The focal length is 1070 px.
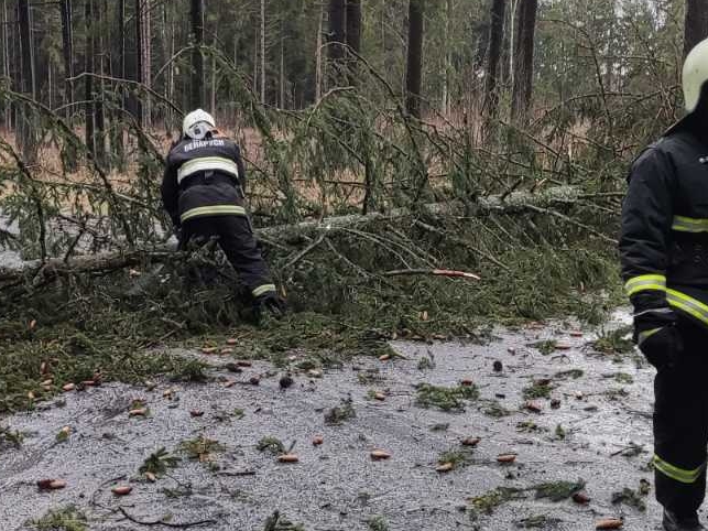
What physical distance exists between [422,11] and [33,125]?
1244 cm

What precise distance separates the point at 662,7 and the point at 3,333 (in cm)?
2902

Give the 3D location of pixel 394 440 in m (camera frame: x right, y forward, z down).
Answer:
(0.20, 5.44, 0.89)

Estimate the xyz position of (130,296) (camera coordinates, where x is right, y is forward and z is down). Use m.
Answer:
(-1.67, 7.92, 0.24)

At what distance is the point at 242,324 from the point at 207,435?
258 centimetres

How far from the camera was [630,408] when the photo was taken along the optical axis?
5.98 metres

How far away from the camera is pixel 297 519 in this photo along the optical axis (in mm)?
4348

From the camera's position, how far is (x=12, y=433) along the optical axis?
5.42 m

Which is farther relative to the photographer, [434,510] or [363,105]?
[363,105]

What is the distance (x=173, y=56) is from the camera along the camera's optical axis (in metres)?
9.02

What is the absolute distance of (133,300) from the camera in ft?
26.1

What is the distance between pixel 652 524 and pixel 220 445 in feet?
6.91

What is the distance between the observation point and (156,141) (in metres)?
9.39

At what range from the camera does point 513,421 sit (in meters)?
5.73

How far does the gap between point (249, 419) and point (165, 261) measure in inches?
96.6

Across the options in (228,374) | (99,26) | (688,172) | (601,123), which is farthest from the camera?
(99,26)

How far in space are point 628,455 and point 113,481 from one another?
242cm

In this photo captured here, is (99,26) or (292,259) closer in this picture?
(292,259)

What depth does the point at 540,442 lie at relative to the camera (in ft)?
17.6

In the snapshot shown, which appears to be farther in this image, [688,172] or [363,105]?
[363,105]

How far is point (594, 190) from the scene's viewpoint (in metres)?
10.8

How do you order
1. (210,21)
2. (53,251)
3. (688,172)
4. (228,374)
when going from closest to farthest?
(688,172) < (228,374) < (53,251) < (210,21)

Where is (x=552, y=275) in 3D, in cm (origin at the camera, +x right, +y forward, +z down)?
(171, 937, 9)
